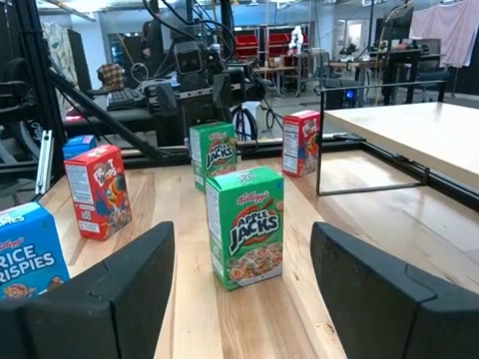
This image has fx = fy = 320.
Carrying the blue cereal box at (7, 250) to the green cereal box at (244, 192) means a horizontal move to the right in the frame.
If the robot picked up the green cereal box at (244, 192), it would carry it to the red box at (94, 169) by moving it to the left in the frame.
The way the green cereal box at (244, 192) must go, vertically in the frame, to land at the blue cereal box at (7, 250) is down.
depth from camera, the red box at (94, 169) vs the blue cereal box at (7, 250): farther
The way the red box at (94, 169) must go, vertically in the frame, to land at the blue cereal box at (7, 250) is down.
